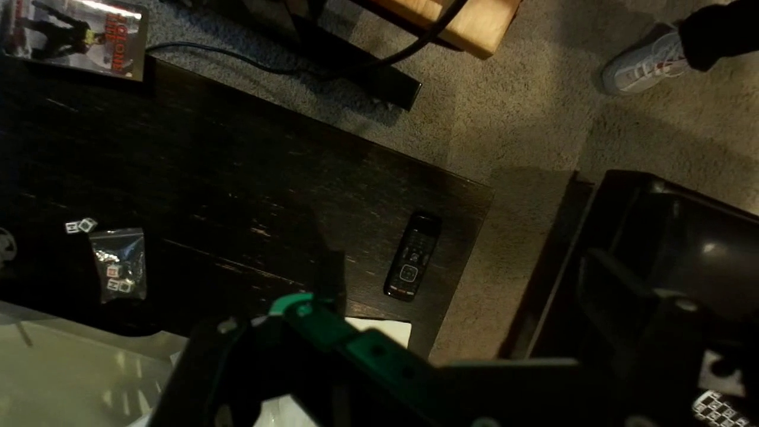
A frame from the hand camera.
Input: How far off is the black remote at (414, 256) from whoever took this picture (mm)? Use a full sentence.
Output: The black remote at (414, 256) is at a depth of 751 millimetres.
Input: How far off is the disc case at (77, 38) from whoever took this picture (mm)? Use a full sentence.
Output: The disc case at (77, 38) is at a depth of 627 millimetres.
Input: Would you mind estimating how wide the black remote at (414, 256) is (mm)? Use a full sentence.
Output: Side to side, the width of the black remote at (414, 256) is about 58 millimetres.
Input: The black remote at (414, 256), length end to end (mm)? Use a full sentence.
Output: Lengthwise, the black remote at (414, 256) comes in at around 161 millimetres.
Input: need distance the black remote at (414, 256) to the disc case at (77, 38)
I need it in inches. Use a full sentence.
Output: distance from the black remote at (414, 256) to the disc case at (77, 38) is roughly 23.8 inches
